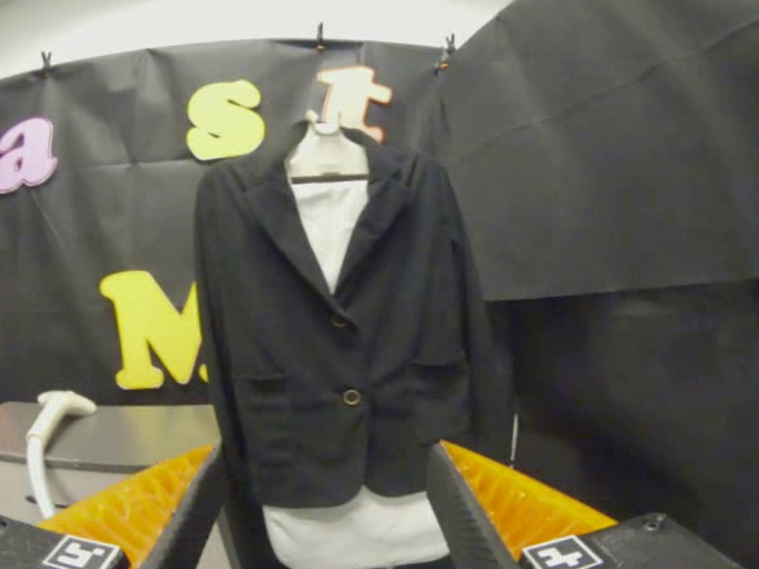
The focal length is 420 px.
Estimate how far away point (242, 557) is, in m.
0.496
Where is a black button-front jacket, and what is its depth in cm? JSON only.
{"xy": [359, 370], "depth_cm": 56.4}
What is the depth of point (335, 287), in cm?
57.7
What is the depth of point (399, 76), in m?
1.004
